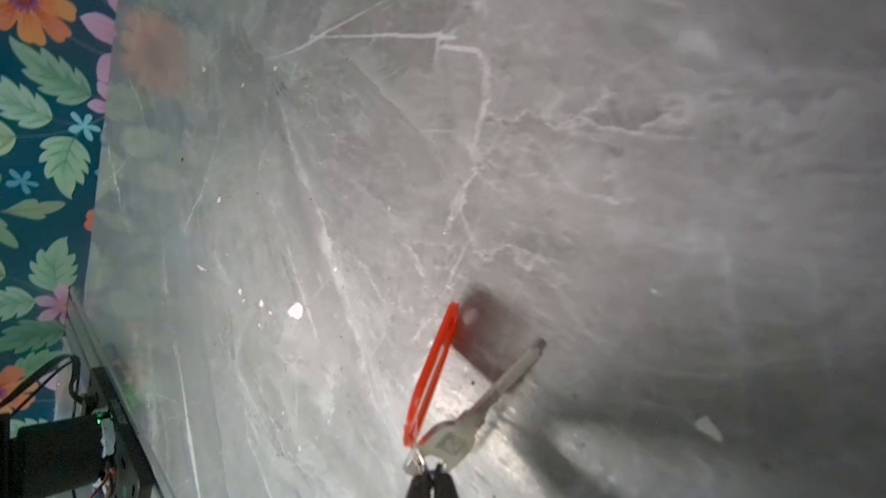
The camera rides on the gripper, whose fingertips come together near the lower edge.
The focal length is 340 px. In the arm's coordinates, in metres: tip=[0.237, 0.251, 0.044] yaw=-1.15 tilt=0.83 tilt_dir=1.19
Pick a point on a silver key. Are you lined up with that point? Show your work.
Silver key: at (479, 410)
Spot straight below the gripper: (483, 455)
Gap right in the image ~ 0.000 m
Gap up in the image ~ 0.014 m
Image right, in the arm's axes = (cos(yaw), sin(yaw)) = (cos(-1.15), sin(-1.15)) = (0.408, -0.913)
Image up, in the arm's axes = (-sin(yaw), cos(yaw)) = (0.913, 0.408)
Move = gap right * image right + gap up * image up = 0.000 * (0.408, -0.913) + 0.014 * (0.913, 0.408) = (0.013, 0.006) m
New position = tip + move = (0.237, 0.251) + (0.013, 0.006) = (0.250, 0.257) m
Distance to move = sqrt(0.013**2 + 0.006**2) = 0.014 m
Lined up (within 0.02 m)? 0.014 < 0.02, so yes
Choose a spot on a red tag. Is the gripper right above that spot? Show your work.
Red tag: at (434, 370)
Spot straight below the gripper: (483, 455)
Gap right in the image ~ -0.018 m
Gap up in the image ~ 0.027 m
Image right, in the arm's axes = (cos(yaw), sin(yaw)) = (cos(-1.15), sin(-1.15)) = (0.408, -0.913)
Image up, in the arm's axes = (-sin(yaw), cos(yaw)) = (0.913, 0.408)
Move = gap right * image right + gap up * image up = -0.018 * (0.408, -0.913) + 0.027 * (0.913, 0.408) = (0.017, 0.027) m
New position = tip + move = (0.237, 0.251) + (0.017, 0.027) = (0.254, 0.278) m
Distance to move = sqrt(0.017**2 + 0.027**2) = 0.032 m
Lined up (within 0.02 m)? 0.032 >= 0.02, so no
